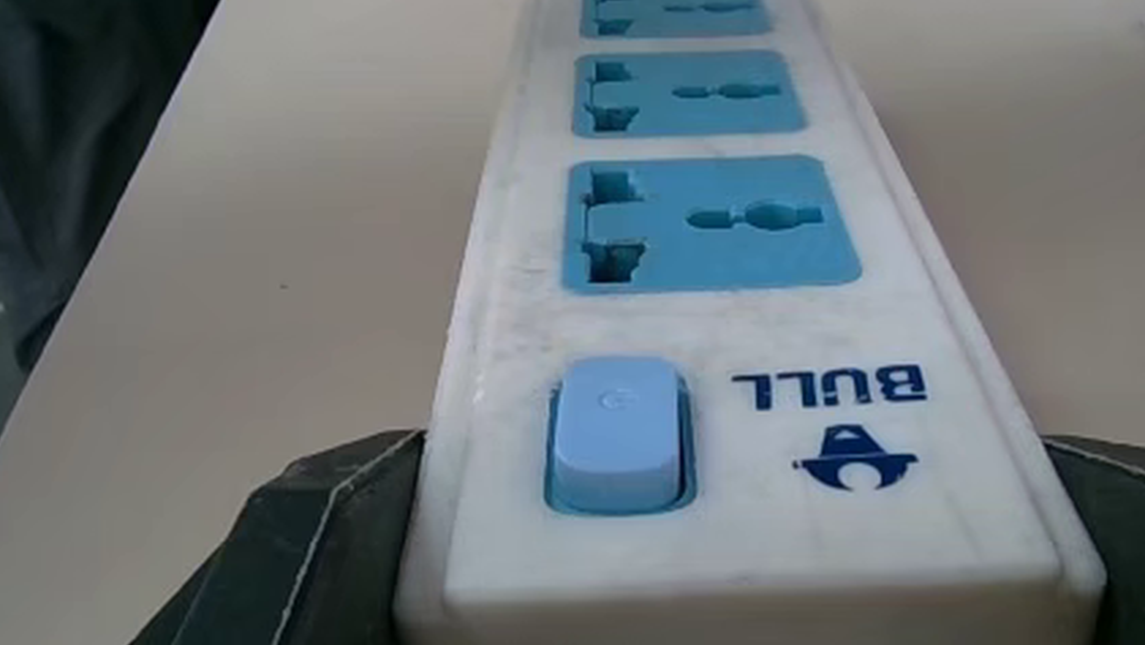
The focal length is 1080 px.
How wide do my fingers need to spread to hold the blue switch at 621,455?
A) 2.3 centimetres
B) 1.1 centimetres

B

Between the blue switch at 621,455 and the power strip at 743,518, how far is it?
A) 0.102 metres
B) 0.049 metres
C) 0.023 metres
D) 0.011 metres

D

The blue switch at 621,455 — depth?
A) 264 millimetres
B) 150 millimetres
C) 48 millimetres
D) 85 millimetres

D

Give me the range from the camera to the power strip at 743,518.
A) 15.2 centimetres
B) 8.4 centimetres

B

